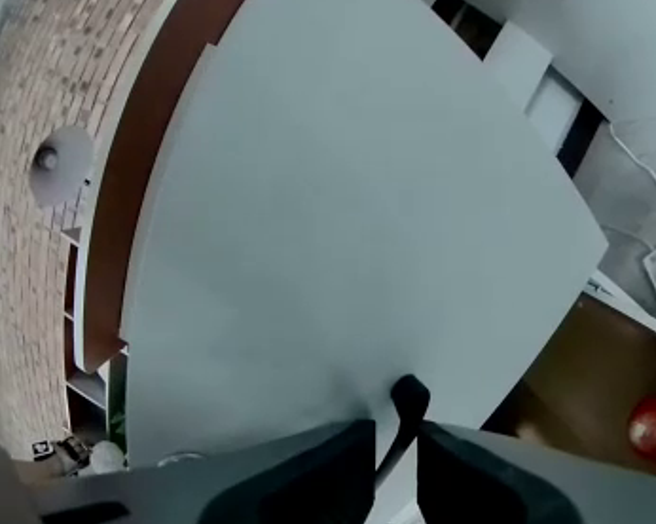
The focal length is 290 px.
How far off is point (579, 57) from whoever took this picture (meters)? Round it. Maybe 0.43 m.
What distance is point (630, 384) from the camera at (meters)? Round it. Somewhere near 0.22 m.
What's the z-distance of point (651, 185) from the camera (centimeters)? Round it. Maybe 36 cm.
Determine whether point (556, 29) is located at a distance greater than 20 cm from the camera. Yes.
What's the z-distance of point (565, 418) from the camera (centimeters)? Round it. I'd say 29 cm.
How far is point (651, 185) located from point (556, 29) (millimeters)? Around 416 mm, point to point.
